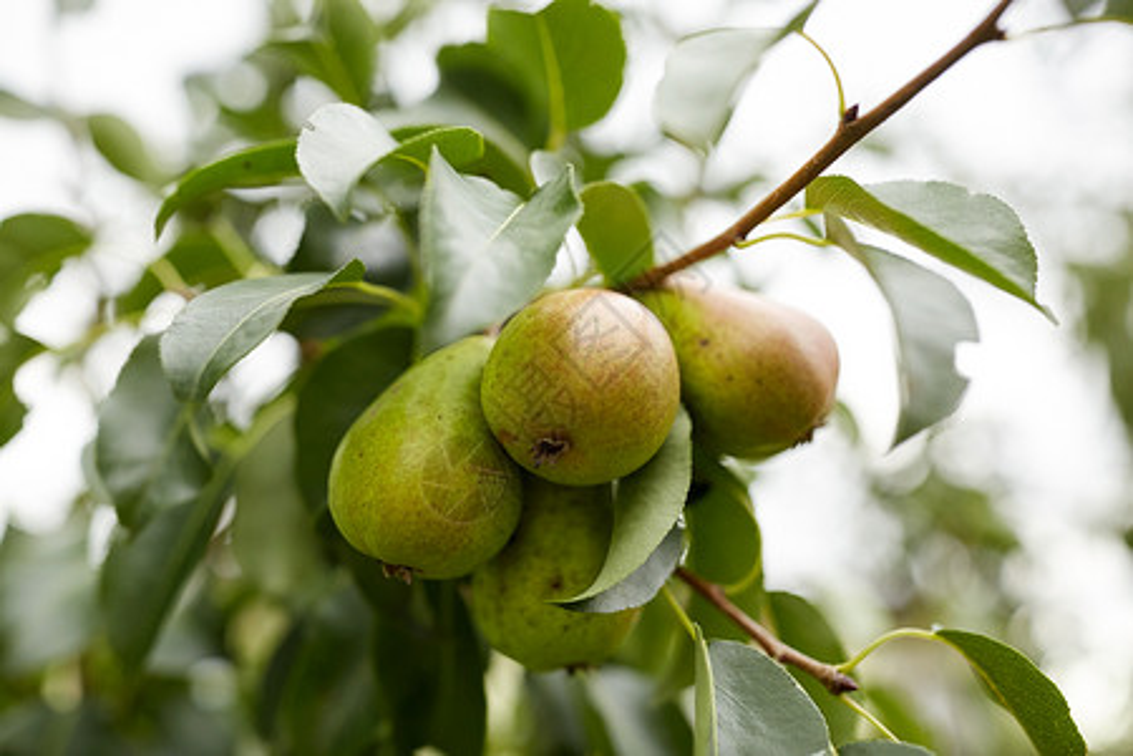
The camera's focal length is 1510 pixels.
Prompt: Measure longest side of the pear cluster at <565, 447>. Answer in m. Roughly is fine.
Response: 0.16 metres or so.

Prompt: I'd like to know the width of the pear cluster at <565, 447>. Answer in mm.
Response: Somewhere near 99 millimetres.

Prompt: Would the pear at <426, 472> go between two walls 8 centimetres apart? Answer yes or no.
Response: Yes.

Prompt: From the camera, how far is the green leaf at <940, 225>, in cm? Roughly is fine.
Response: That's 46 centimetres.

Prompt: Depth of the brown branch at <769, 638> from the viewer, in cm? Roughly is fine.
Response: About 51 centimetres from the camera.

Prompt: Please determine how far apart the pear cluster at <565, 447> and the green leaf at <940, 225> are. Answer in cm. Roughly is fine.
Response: Roughly 13 centimetres in a straight line.

